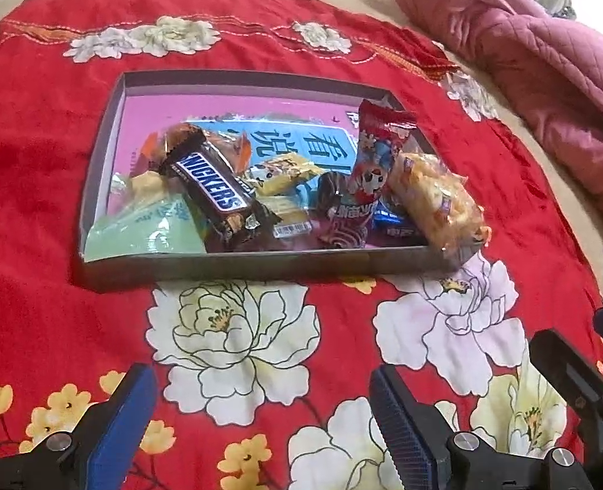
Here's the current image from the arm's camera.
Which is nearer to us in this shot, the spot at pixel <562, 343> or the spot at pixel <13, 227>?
spot at pixel <562, 343>
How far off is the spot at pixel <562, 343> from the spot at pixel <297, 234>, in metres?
0.172
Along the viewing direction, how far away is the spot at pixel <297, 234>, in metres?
0.239
